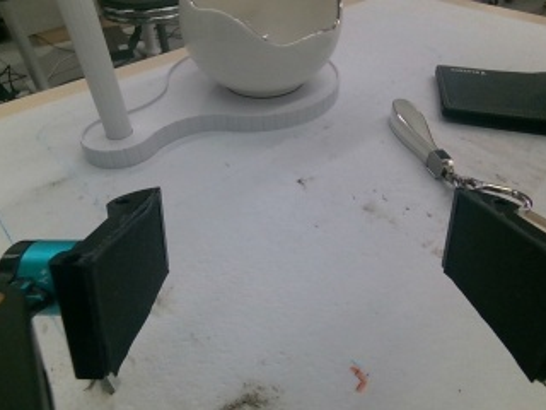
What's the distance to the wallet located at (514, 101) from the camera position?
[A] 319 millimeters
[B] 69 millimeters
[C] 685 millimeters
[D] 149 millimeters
A
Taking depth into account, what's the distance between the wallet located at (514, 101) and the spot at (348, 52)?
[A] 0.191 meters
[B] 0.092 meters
A
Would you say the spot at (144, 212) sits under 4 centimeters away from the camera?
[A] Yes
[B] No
B
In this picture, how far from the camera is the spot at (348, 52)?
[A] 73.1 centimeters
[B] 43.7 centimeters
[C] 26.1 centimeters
B
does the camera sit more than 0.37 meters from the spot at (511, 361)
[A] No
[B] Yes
A
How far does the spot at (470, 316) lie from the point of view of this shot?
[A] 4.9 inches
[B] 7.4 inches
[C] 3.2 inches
B
